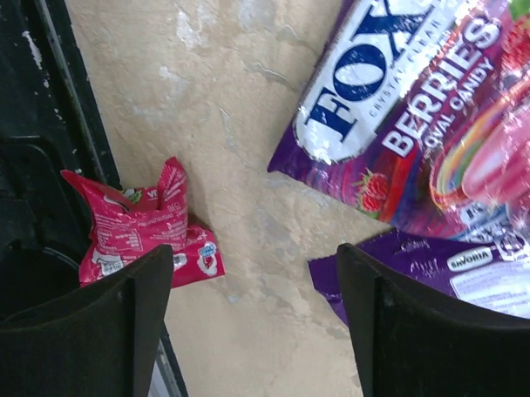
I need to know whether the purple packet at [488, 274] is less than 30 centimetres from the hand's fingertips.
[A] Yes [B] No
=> A
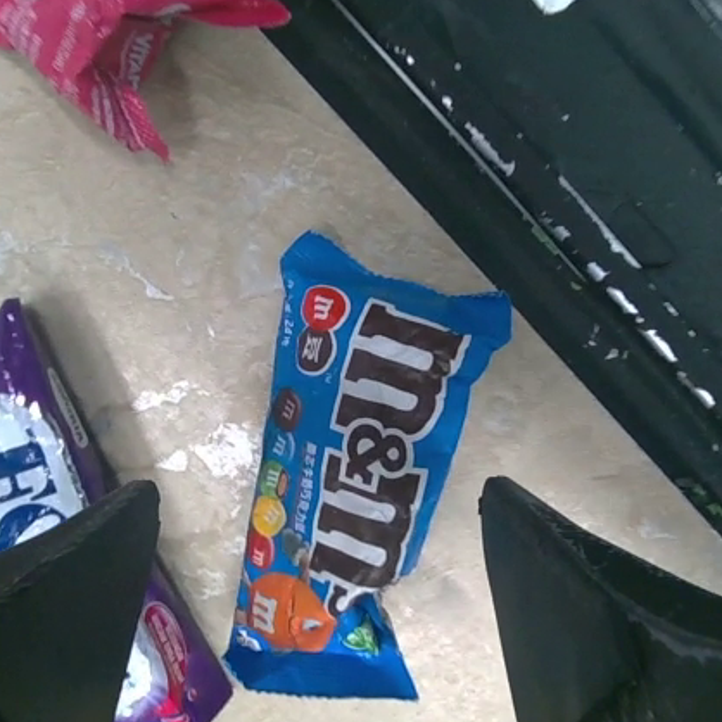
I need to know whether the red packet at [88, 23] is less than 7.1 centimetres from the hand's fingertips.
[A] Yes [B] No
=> B
